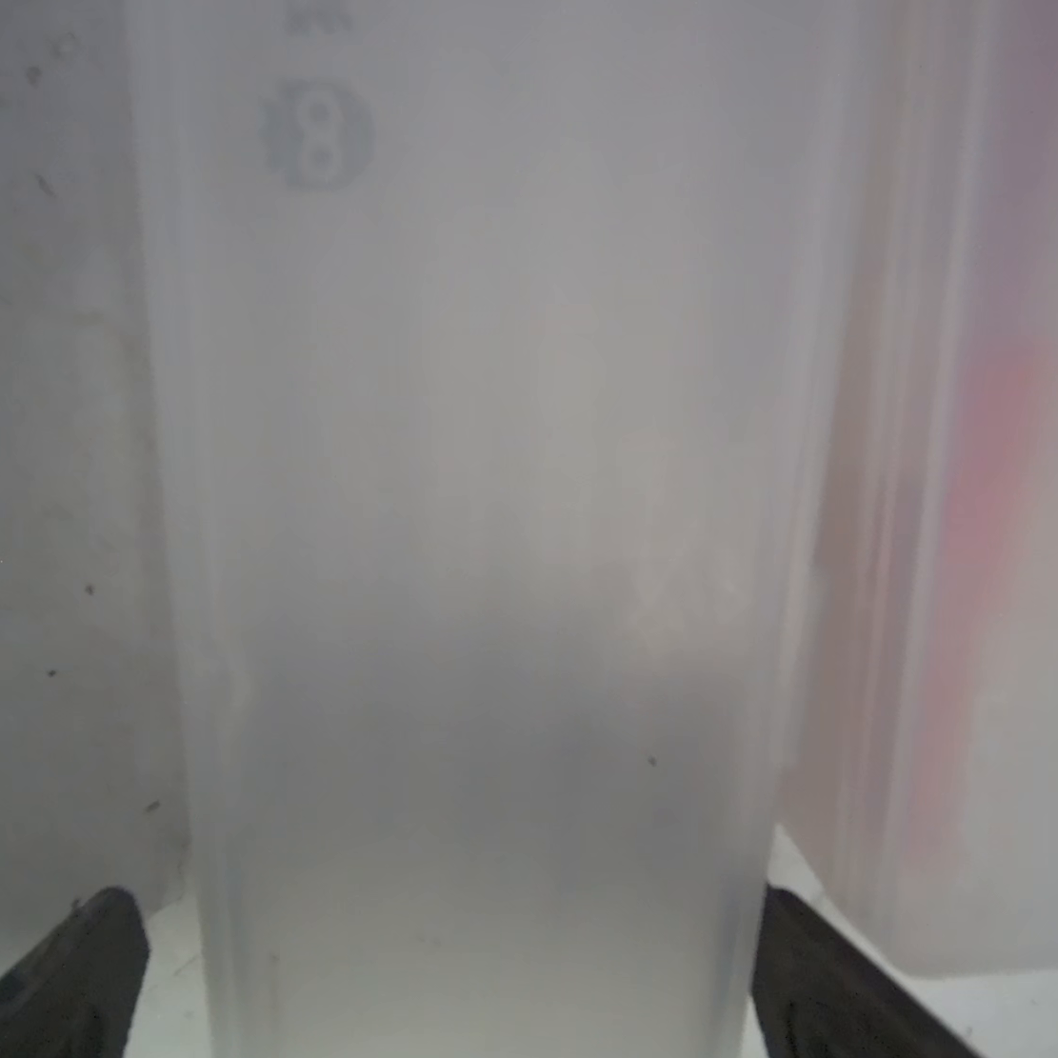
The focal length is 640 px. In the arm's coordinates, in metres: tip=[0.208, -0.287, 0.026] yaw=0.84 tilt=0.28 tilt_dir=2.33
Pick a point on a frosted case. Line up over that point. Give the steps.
Frosted case: at (504, 942)
Spot straight below the gripper: (454, 889)
Offset right in the picture ≈ 0.009 m
Offset up in the picture ≈ -0.010 m
Picture right, in the arm's axes = (cos(yaw), sin(yaw)) = (cos(0.84), sin(0.84)) = (0.667, 0.745)
Picture up, in the arm's axes = (-sin(yaw), cos(yaw)) = (-0.745, 0.667)
Move = offset right × picture right + offset up × picture up = 0.009 × (0.667, 0.745) + (-0.010) × (-0.745, 0.667) = (0.013, 0.000) m
New position = tip + move = (0.208, -0.287) + (0.013, 0.000) = (0.221, -0.287) m
Distance to move = √(0.013² + 0.000²) = 0.013 m
Lined up to begin with (within 0.02 m)? 0.013 < 0.02, so yes
